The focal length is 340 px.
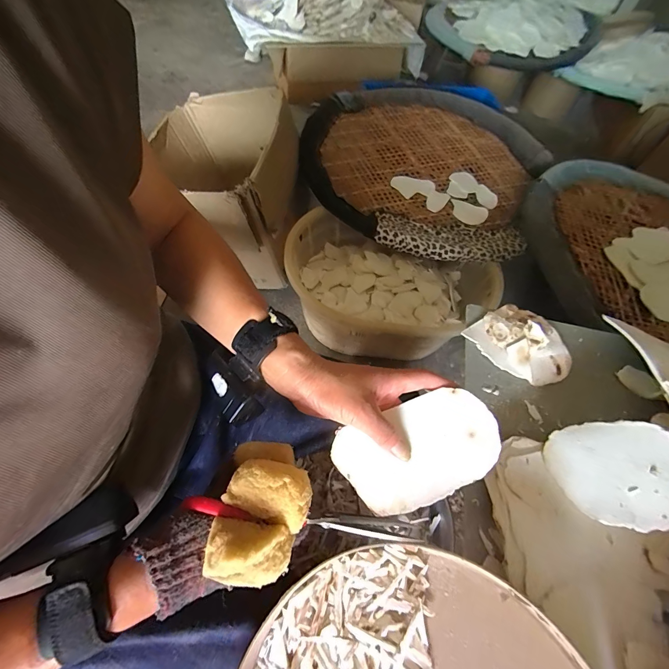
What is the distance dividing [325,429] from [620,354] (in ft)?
1.40

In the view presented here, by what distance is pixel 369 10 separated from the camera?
176.5 centimetres

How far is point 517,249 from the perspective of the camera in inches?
36.39

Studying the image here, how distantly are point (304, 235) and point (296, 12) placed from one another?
1.55 m

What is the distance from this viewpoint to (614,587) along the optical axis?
31.9 cm

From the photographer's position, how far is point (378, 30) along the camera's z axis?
179.1 cm

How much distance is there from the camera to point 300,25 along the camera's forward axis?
68.56 inches

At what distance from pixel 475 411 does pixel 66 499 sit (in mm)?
306

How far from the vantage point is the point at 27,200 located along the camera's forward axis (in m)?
0.14

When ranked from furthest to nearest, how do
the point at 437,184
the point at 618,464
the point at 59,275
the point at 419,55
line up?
the point at 419,55 > the point at 437,184 > the point at 618,464 > the point at 59,275

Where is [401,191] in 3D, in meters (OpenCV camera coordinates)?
(0.208, -0.447, 1.055)

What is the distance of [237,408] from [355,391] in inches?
4.11

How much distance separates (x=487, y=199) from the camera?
3.521 ft

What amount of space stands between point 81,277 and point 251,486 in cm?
16.4

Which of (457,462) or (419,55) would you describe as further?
(419,55)

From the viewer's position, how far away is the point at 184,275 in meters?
0.30

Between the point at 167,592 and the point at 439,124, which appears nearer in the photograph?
the point at 167,592

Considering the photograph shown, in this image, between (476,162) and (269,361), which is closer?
(269,361)

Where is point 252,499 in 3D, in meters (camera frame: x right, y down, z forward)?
(-0.056, 0.114, 0.233)

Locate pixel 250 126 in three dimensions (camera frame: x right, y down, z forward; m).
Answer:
(-0.282, -0.701, 1.139)

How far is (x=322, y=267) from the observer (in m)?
1.04

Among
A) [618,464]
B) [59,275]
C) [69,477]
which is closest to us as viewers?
[59,275]

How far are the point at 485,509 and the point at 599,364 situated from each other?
0.904 feet
